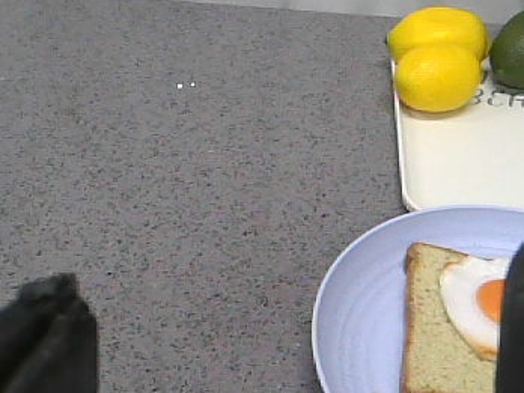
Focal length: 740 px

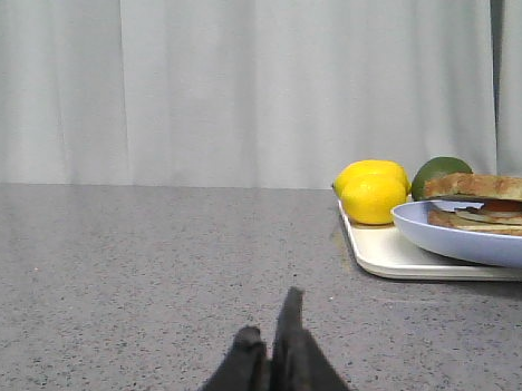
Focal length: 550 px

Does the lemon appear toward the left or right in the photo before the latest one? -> right
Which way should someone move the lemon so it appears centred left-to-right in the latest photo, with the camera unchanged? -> left
